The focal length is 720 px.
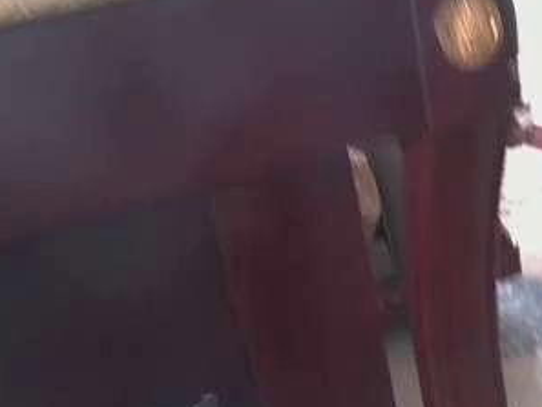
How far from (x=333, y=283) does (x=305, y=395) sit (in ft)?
0.525

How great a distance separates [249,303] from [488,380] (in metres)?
0.381

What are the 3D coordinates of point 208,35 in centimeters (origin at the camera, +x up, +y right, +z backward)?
(8.9, -3.2, -38.9)

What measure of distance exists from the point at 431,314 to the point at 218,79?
0.888ft

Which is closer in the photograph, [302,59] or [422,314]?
[302,59]

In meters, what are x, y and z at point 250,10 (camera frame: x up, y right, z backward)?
(0.103, -0.010, -0.391)

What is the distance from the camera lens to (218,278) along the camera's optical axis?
85.8cm

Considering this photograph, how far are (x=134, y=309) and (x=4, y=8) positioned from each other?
18.83 inches

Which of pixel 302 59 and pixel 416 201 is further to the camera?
pixel 416 201

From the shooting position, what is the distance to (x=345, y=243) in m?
0.919

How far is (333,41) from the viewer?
40.5 centimetres

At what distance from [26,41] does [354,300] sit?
64.8 cm

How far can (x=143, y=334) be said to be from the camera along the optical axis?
0.797 m

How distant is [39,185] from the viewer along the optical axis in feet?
1.288

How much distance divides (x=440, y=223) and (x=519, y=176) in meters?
1.838

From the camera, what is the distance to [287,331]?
3.036 feet

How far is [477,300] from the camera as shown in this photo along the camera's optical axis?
55.0cm

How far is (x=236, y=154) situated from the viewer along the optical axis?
1.343 ft

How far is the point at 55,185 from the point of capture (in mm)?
394

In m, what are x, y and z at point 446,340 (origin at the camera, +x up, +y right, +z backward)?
(-0.112, 0.143, -0.565)
